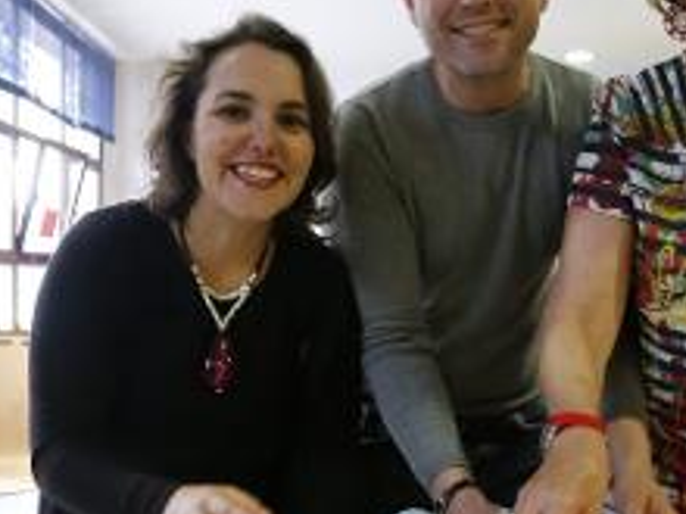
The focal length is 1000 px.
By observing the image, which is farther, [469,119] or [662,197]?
[469,119]

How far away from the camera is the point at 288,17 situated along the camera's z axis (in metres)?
6.87

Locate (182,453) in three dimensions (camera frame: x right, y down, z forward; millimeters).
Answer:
(-217, 276, 1438)

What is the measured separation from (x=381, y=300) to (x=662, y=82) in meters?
0.48

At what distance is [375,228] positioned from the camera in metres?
1.44

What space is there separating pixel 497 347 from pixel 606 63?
7.08 meters

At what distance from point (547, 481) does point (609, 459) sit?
17 cm

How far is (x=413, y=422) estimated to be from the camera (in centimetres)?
128

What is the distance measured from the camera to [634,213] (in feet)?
3.94

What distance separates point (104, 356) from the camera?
55.9 inches

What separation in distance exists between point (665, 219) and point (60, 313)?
0.81 metres

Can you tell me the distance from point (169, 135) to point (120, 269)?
0.24m

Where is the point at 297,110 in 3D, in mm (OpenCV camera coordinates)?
(-58, -211, 1482)

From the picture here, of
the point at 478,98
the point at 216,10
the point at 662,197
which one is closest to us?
the point at 662,197

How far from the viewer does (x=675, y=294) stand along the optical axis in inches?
46.3

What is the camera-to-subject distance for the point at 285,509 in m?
1.45

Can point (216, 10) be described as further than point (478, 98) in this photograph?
Yes

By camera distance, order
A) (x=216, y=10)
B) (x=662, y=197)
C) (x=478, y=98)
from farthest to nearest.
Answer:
(x=216, y=10), (x=478, y=98), (x=662, y=197)

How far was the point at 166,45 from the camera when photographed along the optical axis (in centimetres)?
818

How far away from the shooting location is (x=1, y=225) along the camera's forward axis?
6.68 metres

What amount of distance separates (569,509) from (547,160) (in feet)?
1.94

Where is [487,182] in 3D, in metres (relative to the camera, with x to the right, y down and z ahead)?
(0.21, -0.11, 1.43)
